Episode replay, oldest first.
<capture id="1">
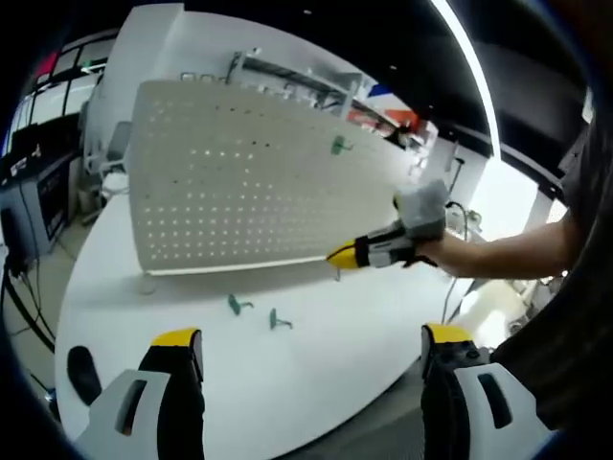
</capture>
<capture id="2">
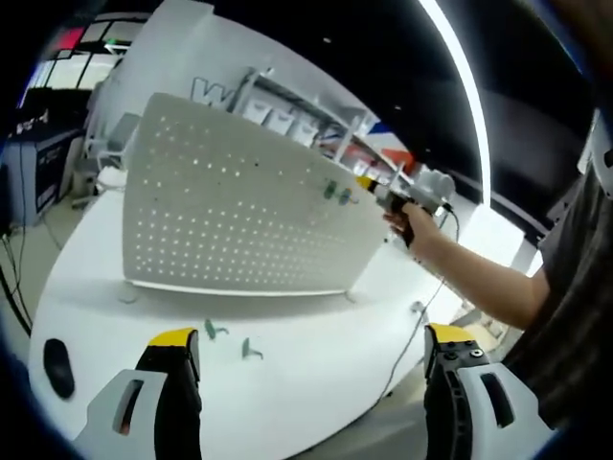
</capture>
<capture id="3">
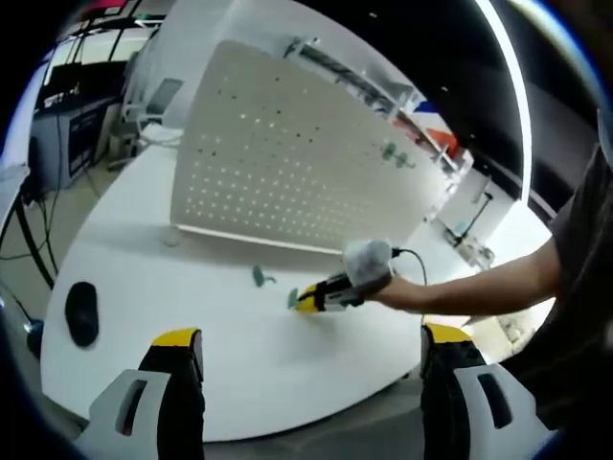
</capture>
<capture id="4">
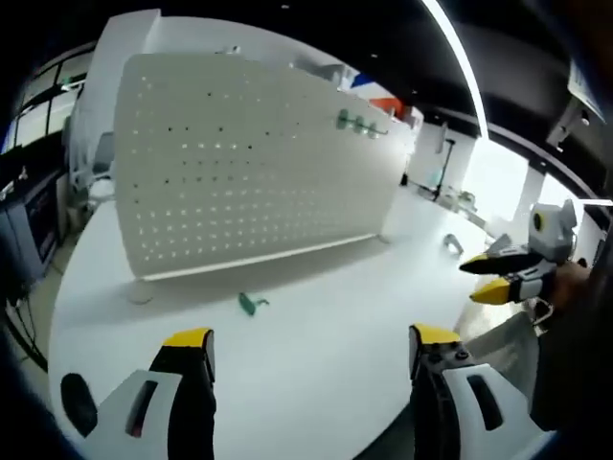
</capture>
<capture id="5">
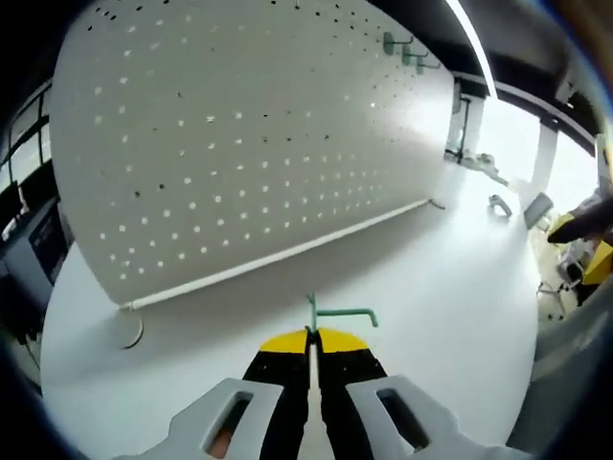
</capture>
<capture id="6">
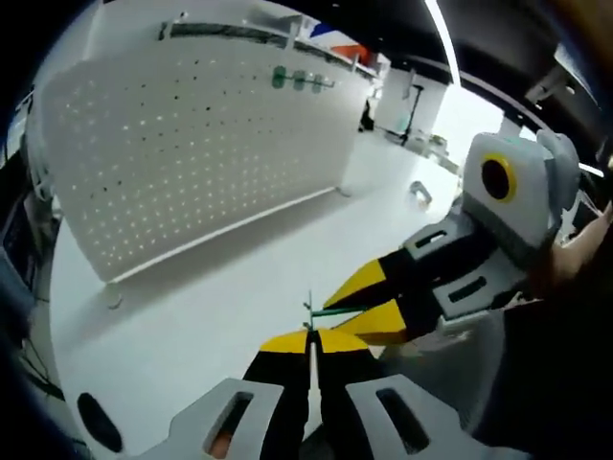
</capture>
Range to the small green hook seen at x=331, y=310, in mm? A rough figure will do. The small green hook seen at x=331, y=310 sits about 127mm away.
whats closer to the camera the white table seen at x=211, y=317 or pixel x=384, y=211 That would be the white table seen at x=211, y=317.
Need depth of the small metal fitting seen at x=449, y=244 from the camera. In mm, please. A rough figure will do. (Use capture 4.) 784mm, roughly.
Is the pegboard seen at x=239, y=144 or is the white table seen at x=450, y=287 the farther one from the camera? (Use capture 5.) I'd go with the white table.
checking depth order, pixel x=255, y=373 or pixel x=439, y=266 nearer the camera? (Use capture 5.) Should be pixel x=255, y=373.
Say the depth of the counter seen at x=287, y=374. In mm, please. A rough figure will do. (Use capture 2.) 327mm from the camera.
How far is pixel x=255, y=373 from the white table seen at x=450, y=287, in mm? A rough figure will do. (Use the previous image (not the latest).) Straight line: 274mm.
